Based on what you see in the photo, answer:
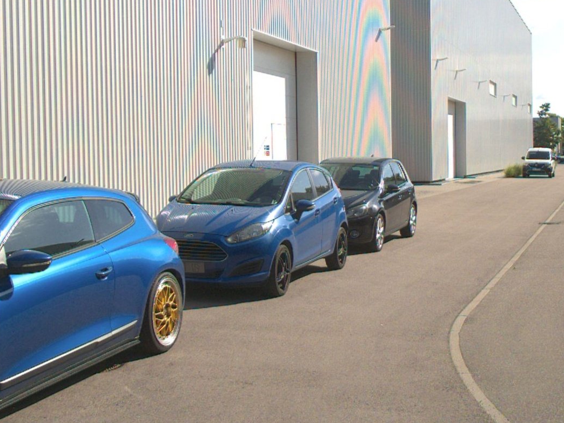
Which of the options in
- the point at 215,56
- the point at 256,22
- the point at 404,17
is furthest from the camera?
the point at 404,17

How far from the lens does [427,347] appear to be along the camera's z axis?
7.36 metres

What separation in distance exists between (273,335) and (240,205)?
2602 mm

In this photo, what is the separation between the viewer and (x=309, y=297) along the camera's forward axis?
32.4 feet

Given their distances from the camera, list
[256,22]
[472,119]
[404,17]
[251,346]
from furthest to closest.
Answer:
[472,119] → [404,17] → [256,22] → [251,346]

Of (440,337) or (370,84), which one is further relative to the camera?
(370,84)

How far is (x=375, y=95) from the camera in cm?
3243

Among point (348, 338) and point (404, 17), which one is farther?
point (404, 17)

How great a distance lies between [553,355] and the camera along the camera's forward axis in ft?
22.7

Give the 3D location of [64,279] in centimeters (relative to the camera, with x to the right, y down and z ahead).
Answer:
(-141, 42, 572)

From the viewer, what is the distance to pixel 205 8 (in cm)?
1869

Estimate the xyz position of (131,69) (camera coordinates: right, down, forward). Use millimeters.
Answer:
(-2742, -2465, 15829)

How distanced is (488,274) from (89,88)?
23.5ft

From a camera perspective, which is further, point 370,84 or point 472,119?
point 472,119

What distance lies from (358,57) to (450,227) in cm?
1240

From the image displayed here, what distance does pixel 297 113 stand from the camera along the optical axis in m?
26.2

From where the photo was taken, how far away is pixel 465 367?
6670 mm

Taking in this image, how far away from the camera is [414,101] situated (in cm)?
4289

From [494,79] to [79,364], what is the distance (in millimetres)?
64154

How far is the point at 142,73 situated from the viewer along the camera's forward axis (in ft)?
53.3

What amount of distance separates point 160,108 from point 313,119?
9812mm

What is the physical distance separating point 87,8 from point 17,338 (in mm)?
10212

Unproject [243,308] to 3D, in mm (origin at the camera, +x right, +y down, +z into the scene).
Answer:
(-397, 958, 9124)
